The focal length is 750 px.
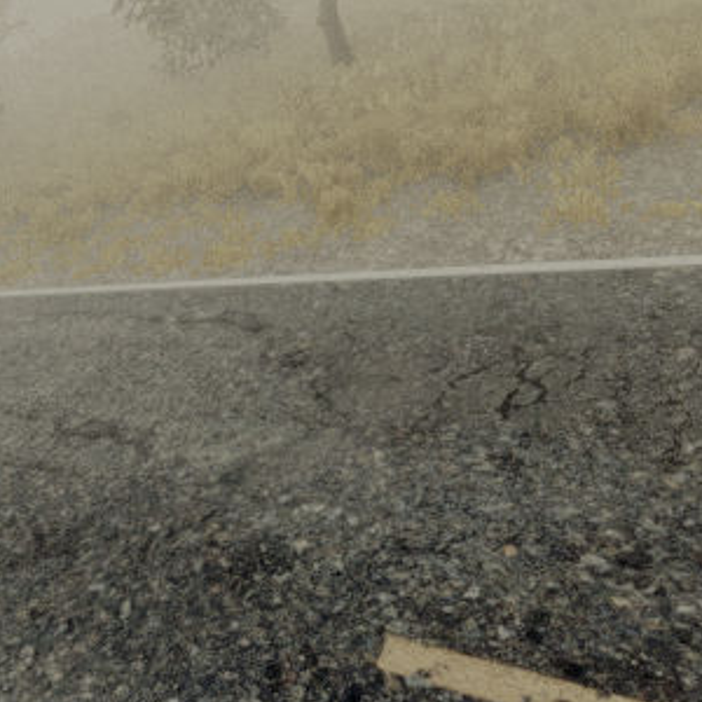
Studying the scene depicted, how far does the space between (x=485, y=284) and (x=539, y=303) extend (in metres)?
0.57

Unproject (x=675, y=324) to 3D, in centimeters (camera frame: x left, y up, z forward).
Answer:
(-197, 17, 514)

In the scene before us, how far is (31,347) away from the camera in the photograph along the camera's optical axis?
7.40 metres

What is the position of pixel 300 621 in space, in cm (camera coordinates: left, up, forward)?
(27, -135, 376)

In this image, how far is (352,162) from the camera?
910 centimetres

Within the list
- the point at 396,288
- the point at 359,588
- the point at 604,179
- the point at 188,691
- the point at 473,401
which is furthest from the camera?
the point at 604,179

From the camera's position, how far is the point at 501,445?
14.8 ft

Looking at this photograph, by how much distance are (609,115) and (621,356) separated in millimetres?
3984

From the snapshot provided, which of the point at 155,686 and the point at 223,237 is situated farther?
the point at 223,237

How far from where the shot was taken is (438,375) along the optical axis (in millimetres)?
5245

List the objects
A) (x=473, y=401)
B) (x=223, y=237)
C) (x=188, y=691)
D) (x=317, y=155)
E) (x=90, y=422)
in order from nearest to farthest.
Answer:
(x=188, y=691) < (x=473, y=401) < (x=90, y=422) < (x=223, y=237) < (x=317, y=155)

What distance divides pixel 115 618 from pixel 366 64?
35.3 feet

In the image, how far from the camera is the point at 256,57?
17165 millimetres

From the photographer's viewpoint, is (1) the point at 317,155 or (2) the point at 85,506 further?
(1) the point at 317,155

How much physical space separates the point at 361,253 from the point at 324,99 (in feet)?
18.7

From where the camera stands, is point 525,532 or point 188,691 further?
point 525,532

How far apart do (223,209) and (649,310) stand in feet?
19.8

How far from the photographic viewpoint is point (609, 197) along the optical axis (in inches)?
284

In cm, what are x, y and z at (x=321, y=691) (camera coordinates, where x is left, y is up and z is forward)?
(15, -154, 343)

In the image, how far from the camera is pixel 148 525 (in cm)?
462

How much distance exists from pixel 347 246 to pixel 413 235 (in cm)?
68

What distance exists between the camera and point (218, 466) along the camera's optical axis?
4947 millimetres

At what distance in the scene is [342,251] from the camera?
306 inches
